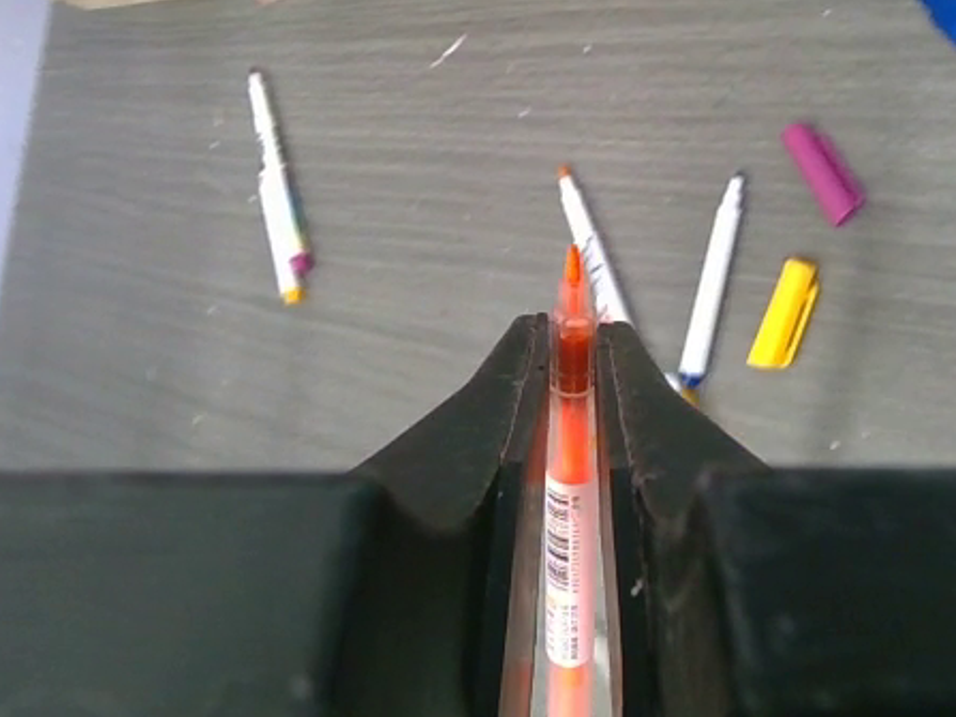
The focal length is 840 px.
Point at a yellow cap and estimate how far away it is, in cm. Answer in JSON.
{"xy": [798, 285], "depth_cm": 30.8}
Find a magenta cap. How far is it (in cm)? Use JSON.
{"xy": [813, 150], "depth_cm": 31.0}
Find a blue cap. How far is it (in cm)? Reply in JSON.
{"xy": [954, 13], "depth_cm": 28.8}
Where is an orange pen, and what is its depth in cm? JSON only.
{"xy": [569, 482], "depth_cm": 15.4}
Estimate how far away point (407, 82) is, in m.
0.437
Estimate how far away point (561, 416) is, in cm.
14.9
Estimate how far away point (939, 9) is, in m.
0.291
